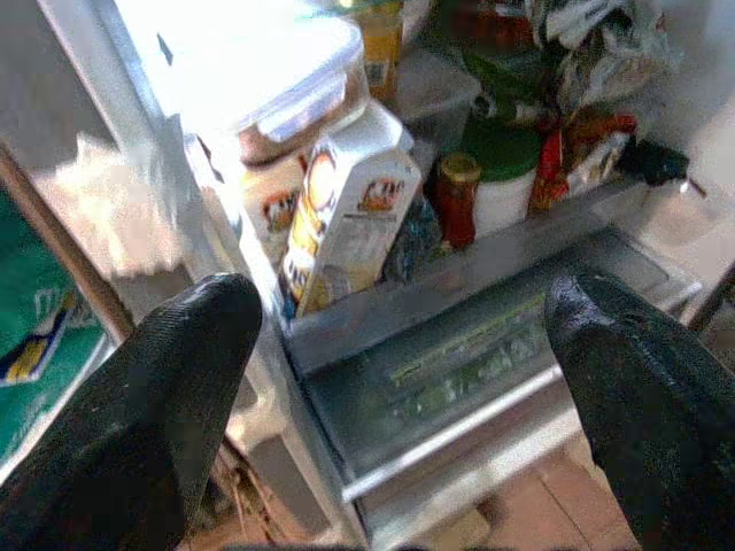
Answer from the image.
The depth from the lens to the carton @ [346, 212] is 14.8 inches.
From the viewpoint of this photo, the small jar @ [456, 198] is 17.4 inches away.
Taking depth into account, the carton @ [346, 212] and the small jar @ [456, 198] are 4.8 inches apart.
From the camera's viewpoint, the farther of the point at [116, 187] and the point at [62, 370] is the point at [62, 370].
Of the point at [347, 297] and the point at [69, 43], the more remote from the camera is the point at [347, 297].
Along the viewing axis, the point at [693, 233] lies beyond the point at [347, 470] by 3.5 inches.
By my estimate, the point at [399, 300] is 19.0 inches from the camera.
